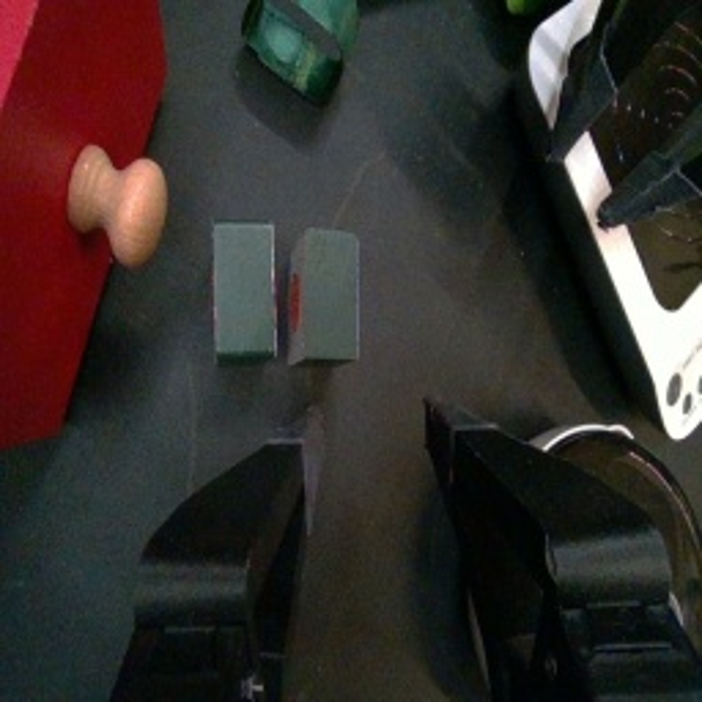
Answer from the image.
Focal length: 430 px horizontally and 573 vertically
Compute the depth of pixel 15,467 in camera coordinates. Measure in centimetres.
15.0 cm
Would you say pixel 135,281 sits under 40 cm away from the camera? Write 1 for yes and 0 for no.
1
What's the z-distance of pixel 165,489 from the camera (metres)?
0.164 m
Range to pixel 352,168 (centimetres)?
19.3 cm
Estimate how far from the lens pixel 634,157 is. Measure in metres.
0.200 m
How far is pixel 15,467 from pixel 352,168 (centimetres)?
15.7 cm
